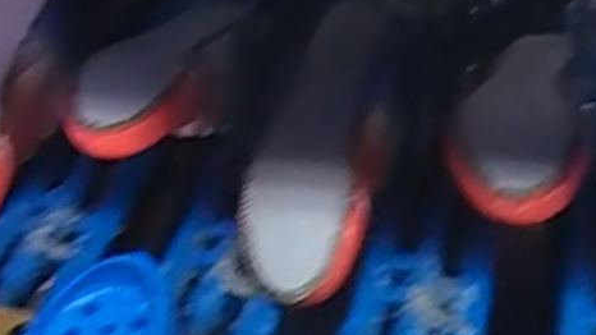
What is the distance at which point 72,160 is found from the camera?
719 mm

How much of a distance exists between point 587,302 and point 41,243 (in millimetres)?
392

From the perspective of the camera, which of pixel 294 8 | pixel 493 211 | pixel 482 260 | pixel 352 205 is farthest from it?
pixel 294 8

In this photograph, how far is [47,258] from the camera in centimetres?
66.6

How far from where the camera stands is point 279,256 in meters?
0.617

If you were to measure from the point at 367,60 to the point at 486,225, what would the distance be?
156mm

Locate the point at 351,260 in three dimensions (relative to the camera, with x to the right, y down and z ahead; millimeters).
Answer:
(36, 63, 619)

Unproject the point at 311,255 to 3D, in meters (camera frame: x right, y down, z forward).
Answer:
(0.009, 0.059, 0.611)

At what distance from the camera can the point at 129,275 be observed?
556 millimetres

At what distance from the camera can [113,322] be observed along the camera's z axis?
545 millimetres

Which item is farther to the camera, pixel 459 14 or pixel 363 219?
pixel 459 14

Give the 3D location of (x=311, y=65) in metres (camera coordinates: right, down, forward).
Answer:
(0.010, -0.077, 0.680)

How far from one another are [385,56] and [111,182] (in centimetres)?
23.4

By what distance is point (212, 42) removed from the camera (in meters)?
0.720

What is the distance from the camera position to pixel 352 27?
690 millimetres

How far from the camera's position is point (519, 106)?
2.051 feet

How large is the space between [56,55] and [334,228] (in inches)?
11.59

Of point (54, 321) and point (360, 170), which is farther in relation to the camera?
point (360, 170)

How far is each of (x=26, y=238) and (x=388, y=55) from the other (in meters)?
0.308

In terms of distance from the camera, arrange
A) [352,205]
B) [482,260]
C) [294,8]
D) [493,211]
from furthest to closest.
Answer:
[294,8], [482,260], [352,205], [493,211]

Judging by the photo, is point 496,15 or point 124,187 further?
point 496,15

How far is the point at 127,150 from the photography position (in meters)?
0.603

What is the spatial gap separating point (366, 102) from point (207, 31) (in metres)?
0.152
